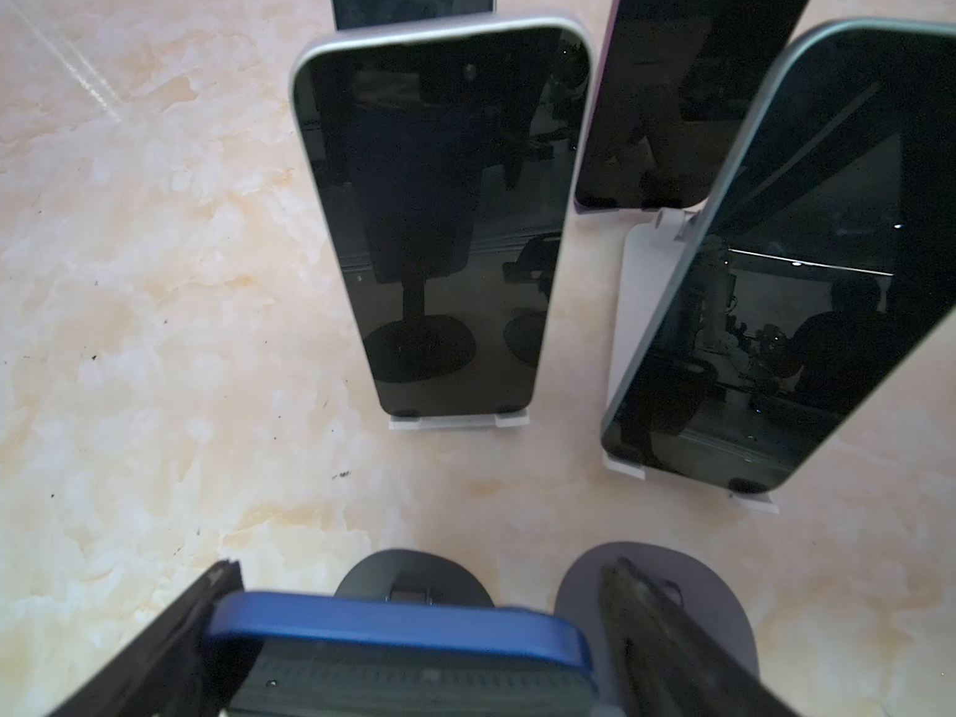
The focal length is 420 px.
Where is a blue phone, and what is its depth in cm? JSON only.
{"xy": [340, 656], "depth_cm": 6.8}
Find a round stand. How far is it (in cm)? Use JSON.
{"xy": [410, 576], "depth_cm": 19.6}
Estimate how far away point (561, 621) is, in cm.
7.1
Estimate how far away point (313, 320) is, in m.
0.243
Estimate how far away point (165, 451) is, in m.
0.229
